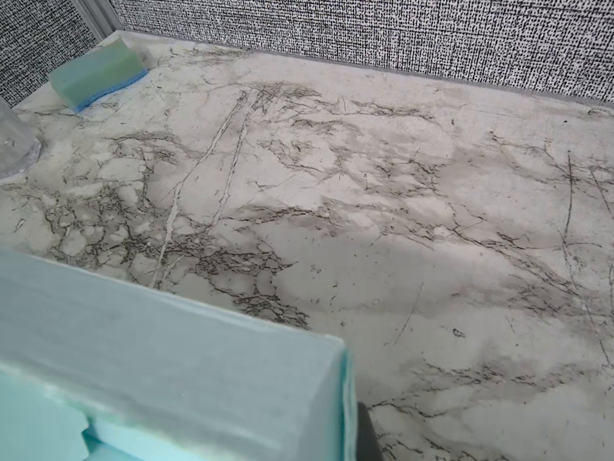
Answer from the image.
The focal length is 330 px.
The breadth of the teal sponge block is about 6 cm.
